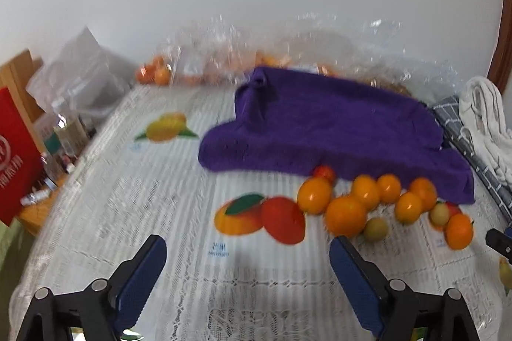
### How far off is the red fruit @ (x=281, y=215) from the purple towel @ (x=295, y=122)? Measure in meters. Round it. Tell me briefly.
0.15 m

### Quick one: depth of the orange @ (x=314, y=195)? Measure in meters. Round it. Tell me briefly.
0.19 m or so.

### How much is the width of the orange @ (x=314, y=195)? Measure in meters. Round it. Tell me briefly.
Roughly 0.03 m.

